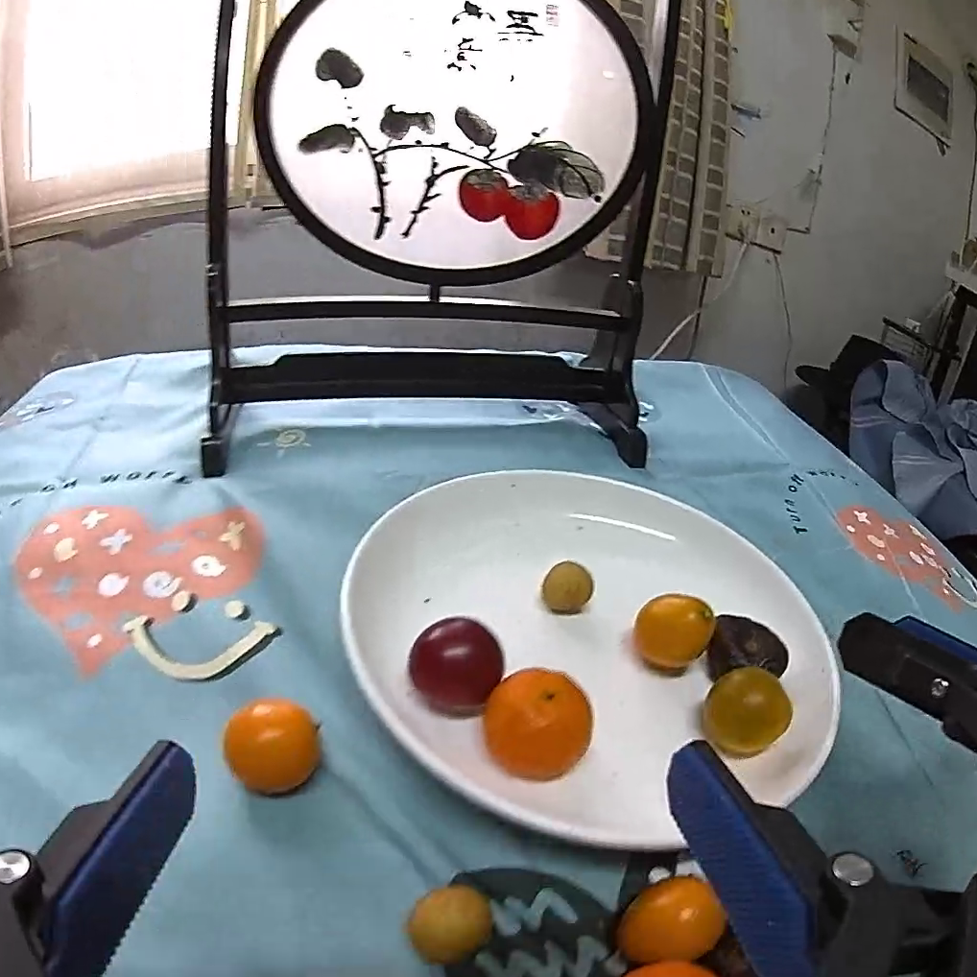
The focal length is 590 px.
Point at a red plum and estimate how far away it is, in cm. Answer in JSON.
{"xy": [457, 663], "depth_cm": 23.5}
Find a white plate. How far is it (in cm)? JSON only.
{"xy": [496, 534], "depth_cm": 35.7}
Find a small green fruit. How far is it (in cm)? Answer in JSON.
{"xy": [567, 585], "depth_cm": 29.9}
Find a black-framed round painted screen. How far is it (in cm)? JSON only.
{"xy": [429, 255], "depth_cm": 41.3}
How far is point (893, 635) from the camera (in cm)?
12.9
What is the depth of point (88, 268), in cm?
84.6
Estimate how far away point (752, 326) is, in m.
1.10
